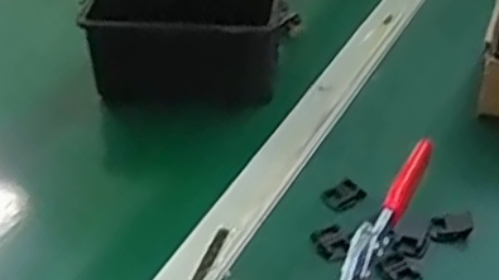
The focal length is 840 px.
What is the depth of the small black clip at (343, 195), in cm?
66.6
